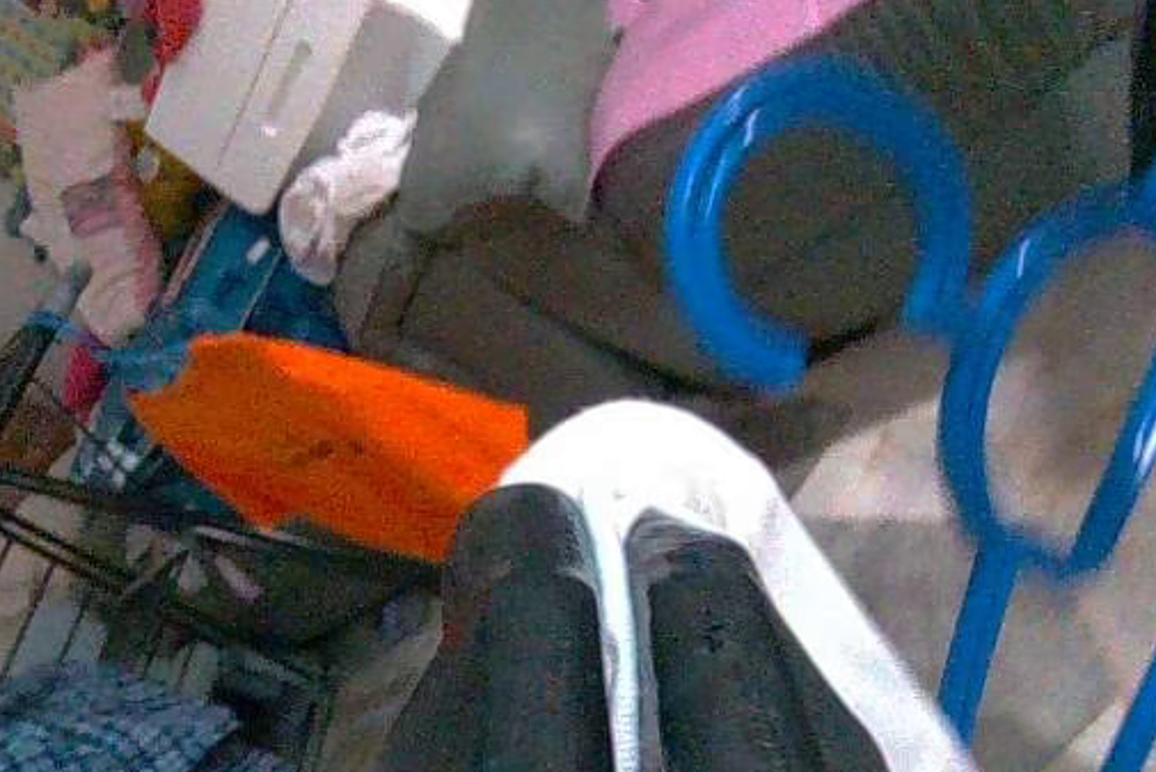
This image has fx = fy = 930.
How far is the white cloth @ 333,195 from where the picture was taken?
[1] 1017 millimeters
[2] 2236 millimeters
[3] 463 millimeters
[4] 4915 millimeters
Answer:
1
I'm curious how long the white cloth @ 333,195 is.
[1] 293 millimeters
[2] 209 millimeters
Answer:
2
